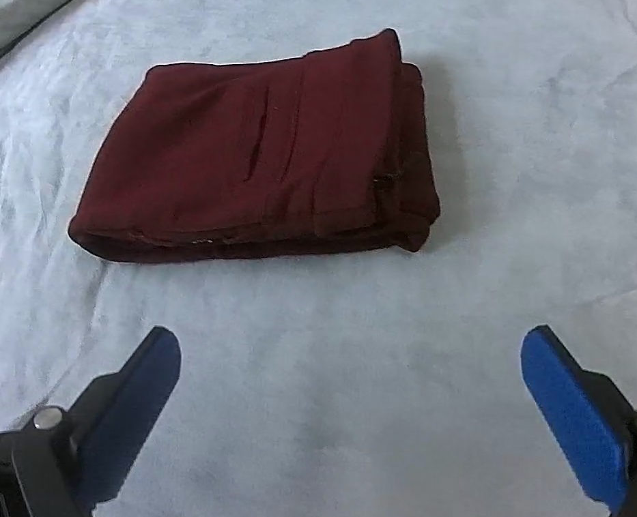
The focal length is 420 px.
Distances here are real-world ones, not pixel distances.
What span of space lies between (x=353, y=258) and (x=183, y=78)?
0.239 metres

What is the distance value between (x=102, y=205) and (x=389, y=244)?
0.755 ft

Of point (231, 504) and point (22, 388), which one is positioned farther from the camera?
point (22, 388)

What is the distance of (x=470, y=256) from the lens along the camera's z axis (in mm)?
289

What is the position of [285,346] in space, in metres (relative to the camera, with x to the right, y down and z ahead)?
(-0.024, 0.063, 0.293)

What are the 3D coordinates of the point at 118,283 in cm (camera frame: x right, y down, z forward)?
(-17.5, 2.5, 33.8)

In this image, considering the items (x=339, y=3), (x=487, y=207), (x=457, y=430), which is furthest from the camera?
(x=339, y=3)

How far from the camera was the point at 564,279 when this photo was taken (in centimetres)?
26.8

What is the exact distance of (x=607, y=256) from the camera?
26.4 centimetres

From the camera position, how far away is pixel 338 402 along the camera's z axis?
0.272m

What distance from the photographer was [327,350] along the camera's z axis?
286 millimetres

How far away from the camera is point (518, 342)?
0.853 ft

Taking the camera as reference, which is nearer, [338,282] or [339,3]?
[338,282]

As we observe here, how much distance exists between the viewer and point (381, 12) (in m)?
0.423

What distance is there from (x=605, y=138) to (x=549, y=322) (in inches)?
7.22

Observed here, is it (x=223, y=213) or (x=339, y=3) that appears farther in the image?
(x=339, y=3)

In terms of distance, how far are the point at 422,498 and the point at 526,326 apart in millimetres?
137

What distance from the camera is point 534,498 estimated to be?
0.218 metres

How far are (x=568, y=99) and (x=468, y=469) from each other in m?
0.329

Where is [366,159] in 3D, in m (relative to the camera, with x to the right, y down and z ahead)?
(0.031, -0.064, 0.265)

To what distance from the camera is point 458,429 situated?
0.816 ft

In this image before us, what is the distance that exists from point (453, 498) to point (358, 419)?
0.085 metres

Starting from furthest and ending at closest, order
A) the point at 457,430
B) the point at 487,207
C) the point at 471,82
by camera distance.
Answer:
the point at 471,82 → the point at 487,207 → the point at 457,430
